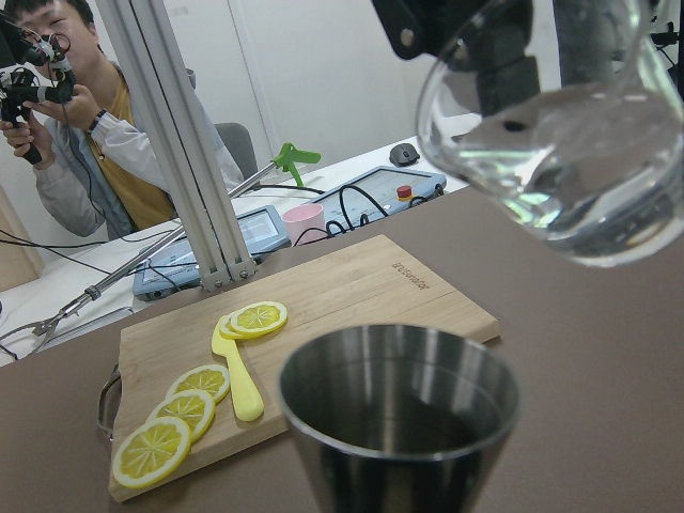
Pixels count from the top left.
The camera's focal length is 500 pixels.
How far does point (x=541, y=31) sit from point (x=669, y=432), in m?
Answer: 0.297
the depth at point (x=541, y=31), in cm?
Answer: 12.4
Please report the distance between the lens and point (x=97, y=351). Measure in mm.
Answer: 561
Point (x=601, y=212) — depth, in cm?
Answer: 13.5
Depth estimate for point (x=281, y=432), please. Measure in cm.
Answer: 38.6
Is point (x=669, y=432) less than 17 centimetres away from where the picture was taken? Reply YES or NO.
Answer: NO
